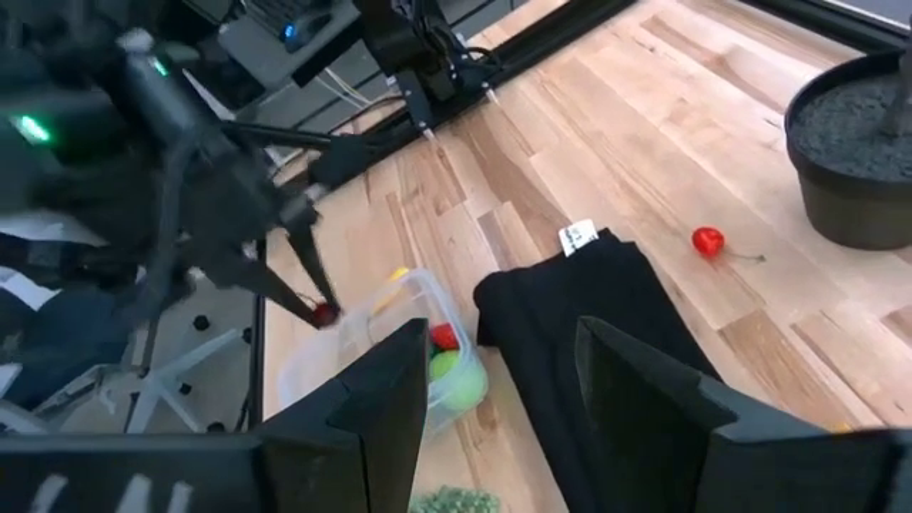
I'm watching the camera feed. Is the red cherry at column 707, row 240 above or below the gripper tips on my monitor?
above
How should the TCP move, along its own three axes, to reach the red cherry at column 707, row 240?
19.3 cm to the right, 6.6 cm down and 27.3 cm forward
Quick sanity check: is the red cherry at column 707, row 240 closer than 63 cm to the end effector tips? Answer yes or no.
yes
